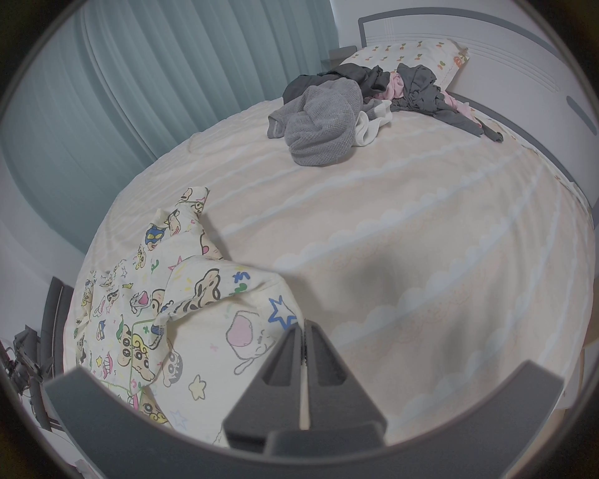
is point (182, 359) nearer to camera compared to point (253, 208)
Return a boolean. True
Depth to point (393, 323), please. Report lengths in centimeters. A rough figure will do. Around 10 centimetres
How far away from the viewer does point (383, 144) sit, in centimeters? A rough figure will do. Around 23 centimetres
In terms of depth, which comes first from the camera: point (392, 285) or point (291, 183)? Point (392, 285)
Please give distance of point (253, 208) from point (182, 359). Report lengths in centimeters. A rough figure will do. Around 18 centimetres
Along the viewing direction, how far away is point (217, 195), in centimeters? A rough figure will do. Around 25 centimetres
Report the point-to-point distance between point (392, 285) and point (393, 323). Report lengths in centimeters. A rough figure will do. Around 3 centimetres
